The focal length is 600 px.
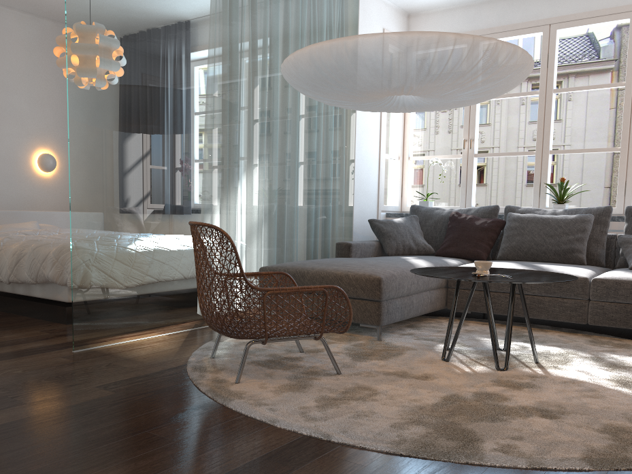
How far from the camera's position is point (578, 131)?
5693cm

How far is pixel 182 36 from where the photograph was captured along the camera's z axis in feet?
12.4

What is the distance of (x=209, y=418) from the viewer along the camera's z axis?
2.18 m

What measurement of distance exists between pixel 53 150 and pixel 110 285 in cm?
387

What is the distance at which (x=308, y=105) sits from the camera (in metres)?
4.89

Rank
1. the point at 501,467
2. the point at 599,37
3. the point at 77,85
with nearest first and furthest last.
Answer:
the point at 501,467, the point at 77,85, the point at 599,37

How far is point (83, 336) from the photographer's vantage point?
3236 mm

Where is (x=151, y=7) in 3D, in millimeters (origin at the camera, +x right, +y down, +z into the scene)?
(-953, -1325, 3580)

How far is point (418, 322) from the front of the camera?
4293mm

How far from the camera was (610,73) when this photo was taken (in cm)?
5509

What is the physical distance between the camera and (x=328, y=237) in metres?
5.19

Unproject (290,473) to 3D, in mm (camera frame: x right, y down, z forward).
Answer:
(-73, 692, 1713)

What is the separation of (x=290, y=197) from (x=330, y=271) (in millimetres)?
1080

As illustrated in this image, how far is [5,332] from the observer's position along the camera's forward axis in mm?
3663

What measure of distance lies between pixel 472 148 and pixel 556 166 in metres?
56.8

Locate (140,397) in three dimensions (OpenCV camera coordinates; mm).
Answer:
(-719, 657, 2413)

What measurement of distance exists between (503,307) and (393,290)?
95cm

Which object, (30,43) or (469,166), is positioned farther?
(30,43)

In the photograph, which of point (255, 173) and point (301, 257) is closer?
point (255, 173)

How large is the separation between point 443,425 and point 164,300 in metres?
2.12

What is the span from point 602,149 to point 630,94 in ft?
1.54

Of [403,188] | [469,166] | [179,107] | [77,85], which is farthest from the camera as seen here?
[403,188]

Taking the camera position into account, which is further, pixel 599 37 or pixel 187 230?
pixel 599 37
